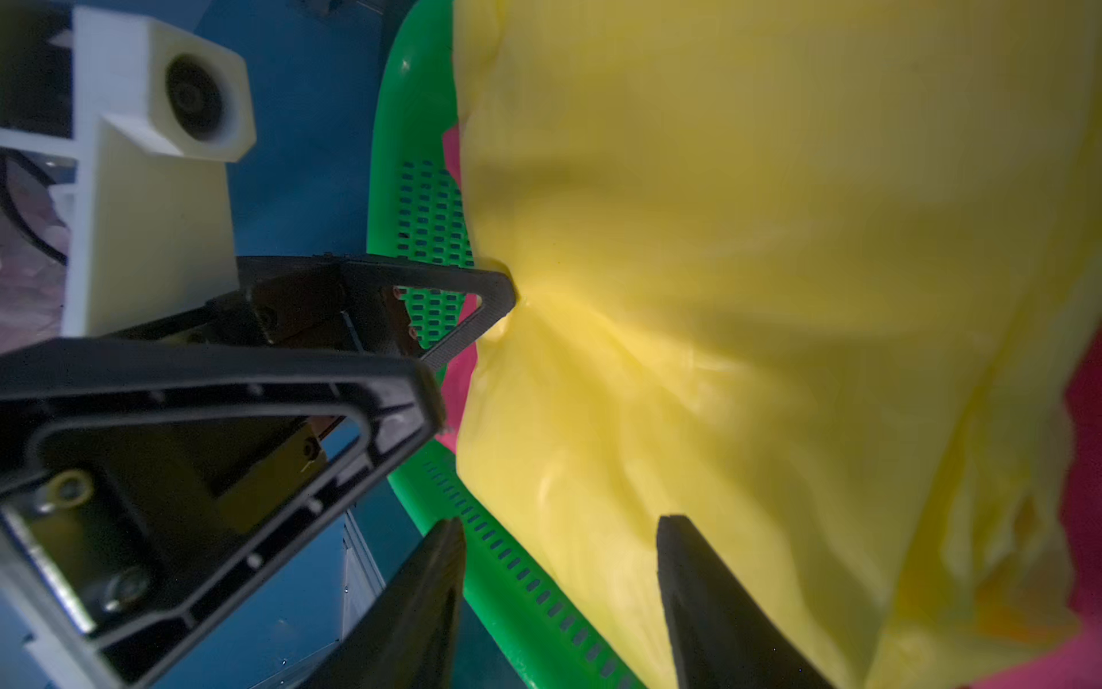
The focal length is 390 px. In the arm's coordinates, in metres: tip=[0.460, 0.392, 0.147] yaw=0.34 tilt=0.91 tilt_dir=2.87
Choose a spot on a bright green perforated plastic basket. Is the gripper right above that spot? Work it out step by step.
Bright green perforated plastic basket: pixel (557, 651)
Going straight down, the gripper lands at: (651, 501)
Gap right in the picture ~ -0.038 m
Gap up in the picture ~ -0.064 m
Picture right, in the arm's axes = (cos(yaw), sin(yaw)) = (cos(0.34), sin(0.34)) = (0.943, 0.333)
Picture up, in the arm's axes = (-sin(yaw), cos(yaw)) = (-0.333, 0.943)
Move = gap right * picture right + gap up * picture up = -0.038 * (0.943, 0.333) + (-0.064) * (-0.333, 0.943) = (-0.015, -0.073) m
Target = tip + move = (0.460, 0.392) + (-0.015, -0.073) = (0.445, 0.319) m
Distance to move = sqrt((-0.015)**2 + (-0.073)**2) = 0.075 m
Lined up (within 0.02 m)? 0.075 >= 0.02, so no
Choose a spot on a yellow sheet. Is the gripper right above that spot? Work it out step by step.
Yellow sheet: pixel (782, 199)
Going straight down, the gripper lands at: (651, 501)
Gap right in the picture ~ 0.041 m
Gap up in the picture ~ 0.080 m
Picture right, in the arm's axes = (cos(yaw), sin(yaw)) = (cos(0.34), sin(0.34)) = (0.943, 0.333)
Picture up, in the arm's axes = (-sin(yaw), cos(yaw)) = (-0.333, 0.943)
Move = gap right * picture right + gap up * picture up = 0.041 * (0.943, 0.333) + 0.080 * (-0.333, 0.943) = (0.012, 0.089) m
Target = tip + move = (0.460, 0.392) + (0.012, 0.089) = (0.472, 0.481) m
Distance to move = sqrt(0.012**2 + 0.089**2) = 0.090 m
Lined up (within 0.02 m)? 0.090 >= 0.02, so no
